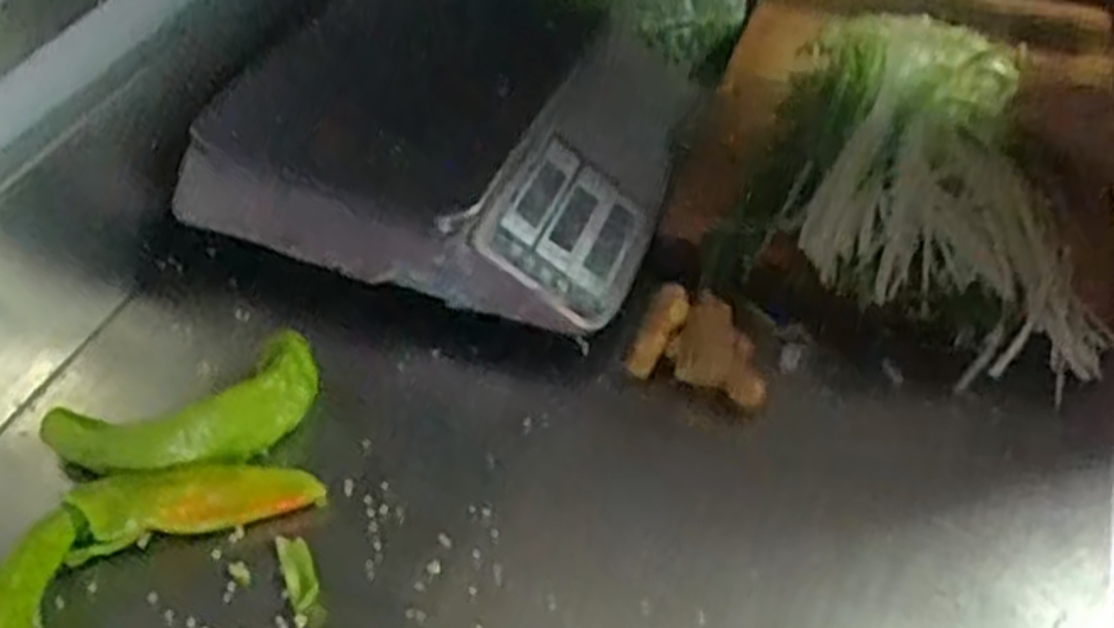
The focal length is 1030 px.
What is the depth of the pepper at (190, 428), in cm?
68.2
